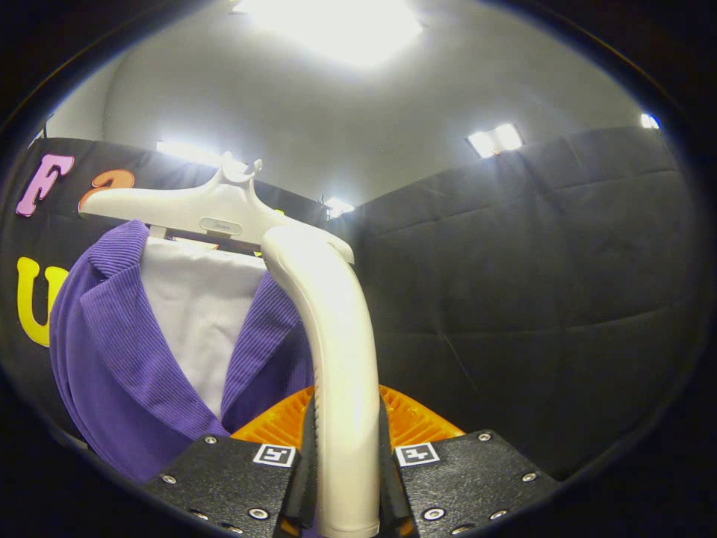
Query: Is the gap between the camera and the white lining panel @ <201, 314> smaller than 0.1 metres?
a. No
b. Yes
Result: a
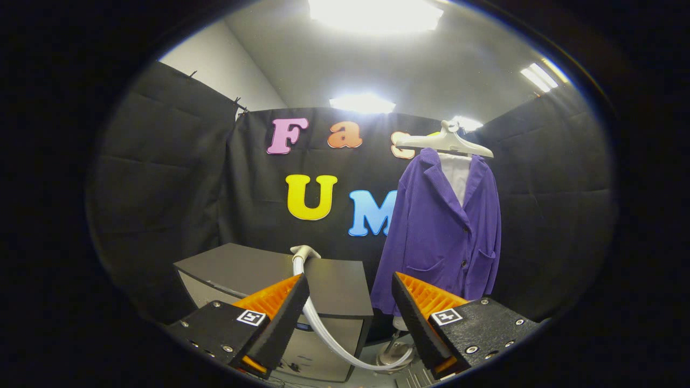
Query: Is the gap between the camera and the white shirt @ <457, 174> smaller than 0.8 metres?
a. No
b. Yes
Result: b
